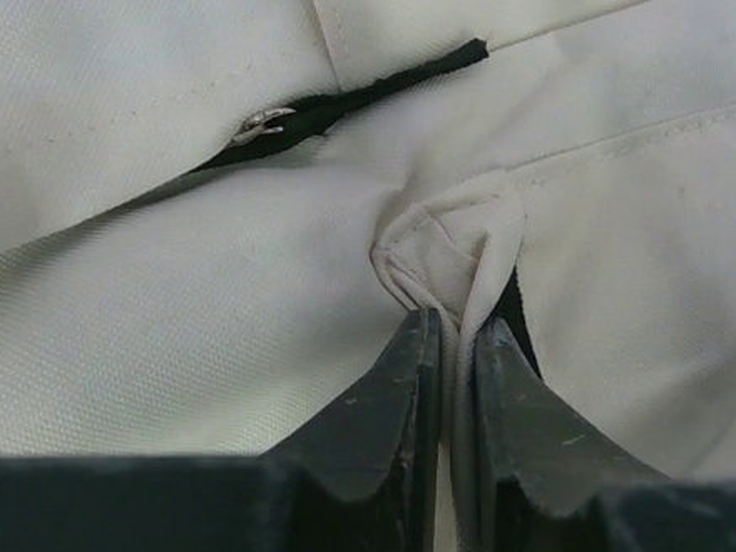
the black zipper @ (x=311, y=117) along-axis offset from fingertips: 1.4in
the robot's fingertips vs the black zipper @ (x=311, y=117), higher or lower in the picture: Lower
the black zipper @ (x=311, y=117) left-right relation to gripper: Left
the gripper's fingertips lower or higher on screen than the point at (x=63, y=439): Higher
